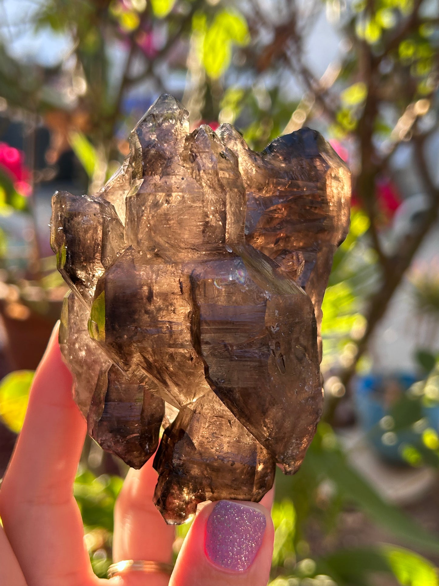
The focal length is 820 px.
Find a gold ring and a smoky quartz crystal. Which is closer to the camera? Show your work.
Gold ring: at (139, 567), depth ≈ 19.0 cm
Smoky quartz crystal: at (203, 302), depth ≈ 15.3 cm
Compare the depths: 15.3 < 19.0
Answer: smoky quartz crystal
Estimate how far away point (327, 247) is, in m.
0.180
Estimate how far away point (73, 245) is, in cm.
16.2
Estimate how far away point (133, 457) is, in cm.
17.0
